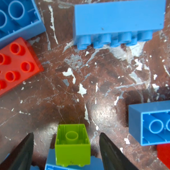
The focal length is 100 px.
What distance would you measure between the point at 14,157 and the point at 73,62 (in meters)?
0.090

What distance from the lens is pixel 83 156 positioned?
88mm

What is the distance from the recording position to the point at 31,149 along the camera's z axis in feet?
0.273

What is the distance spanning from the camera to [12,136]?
0.333 feet

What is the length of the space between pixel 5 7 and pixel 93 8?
0.251 ft

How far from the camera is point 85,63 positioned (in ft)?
0.346

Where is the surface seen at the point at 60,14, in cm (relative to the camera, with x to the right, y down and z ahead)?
(-2.5, -6.6, 9.3)

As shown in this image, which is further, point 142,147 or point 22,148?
point 142,147

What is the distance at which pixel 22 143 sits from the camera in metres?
0.069

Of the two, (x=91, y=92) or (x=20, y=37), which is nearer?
(x=20, y=37)

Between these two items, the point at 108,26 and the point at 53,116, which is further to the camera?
the point at 53,116

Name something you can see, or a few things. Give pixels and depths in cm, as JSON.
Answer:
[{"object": "small lime green lego", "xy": [72, 147], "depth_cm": 8.5}]

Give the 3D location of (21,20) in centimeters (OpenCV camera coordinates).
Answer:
(-5.2, -5.0, 6.9)

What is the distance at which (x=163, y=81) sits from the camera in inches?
4.93

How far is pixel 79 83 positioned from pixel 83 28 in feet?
0.173

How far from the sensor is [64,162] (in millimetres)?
86

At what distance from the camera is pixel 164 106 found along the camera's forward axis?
0.110m

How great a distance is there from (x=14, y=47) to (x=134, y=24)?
3.73 inches
